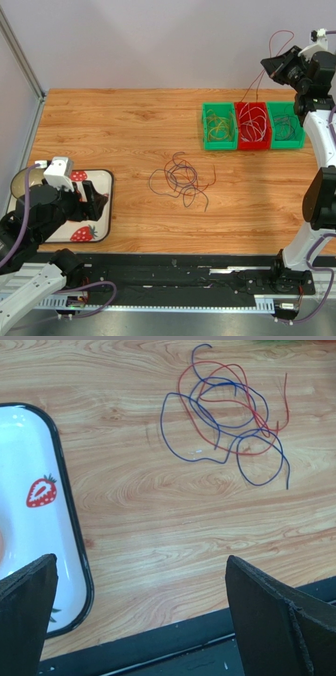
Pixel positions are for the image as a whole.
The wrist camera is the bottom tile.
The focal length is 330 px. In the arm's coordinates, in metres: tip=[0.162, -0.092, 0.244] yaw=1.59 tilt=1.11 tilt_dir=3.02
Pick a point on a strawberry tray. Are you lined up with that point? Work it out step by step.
Strawberry tray: at (66, 505)
Where the gripper would land if lowered vertically: (89, 581)
Gap right in the picture ≈ -0.029 m
Gap up in the picture ≈ 0.087 m
Picture right, in the arm's axes = (cos(yaw), sin(yaw)) = (cos(1.59), sin(1.59)) = (-0.019, 1.000)
Picture up, in the arm's axes = (-sin(yaw), cos(yaw)) = (-1.000, -0.019)
Move = gap right × picture right + gap up × picture up = -0.029 × (-0.019, 1.000) + 0.087 × (-1.000, -0.019) = (-0.086, -0.031) m
Goal = tip + move = (0.162, -0.092) + (-0.086, -0.031) = (0.076, -0.123) m
Distance to move = √((-0.086)² + (-0.031)²) = 0.091 m
Lined up (within 0.02 m)? 0.091 ≥ 0.02, so no
